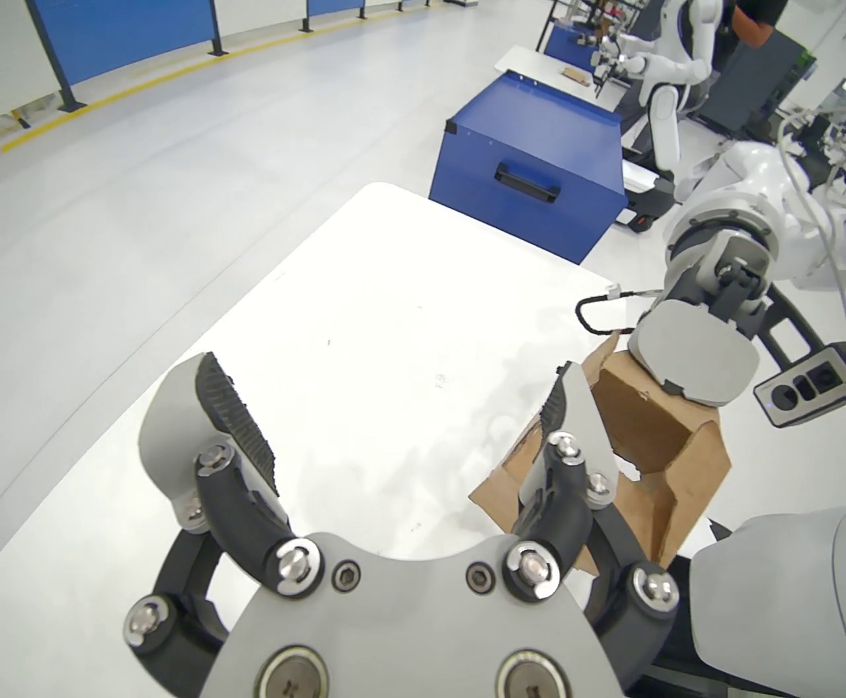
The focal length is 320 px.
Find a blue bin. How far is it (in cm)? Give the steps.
Pixel: (530, 158)
Endpoints: (446, 123), (626, 202)
Apparent span = √((626 − 446)² + (202 − 123)²) = 197 px
Real span ≈ 39.9 cm
Distance from the camera = focal length × real span ÷ apparent span = 320 × 39.9 ÷ 197 = 64.8 cm
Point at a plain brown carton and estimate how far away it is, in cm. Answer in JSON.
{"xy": [671, 437], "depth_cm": 16.1}
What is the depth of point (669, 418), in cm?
15.7
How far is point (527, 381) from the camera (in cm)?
47.7
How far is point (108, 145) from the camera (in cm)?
167.9
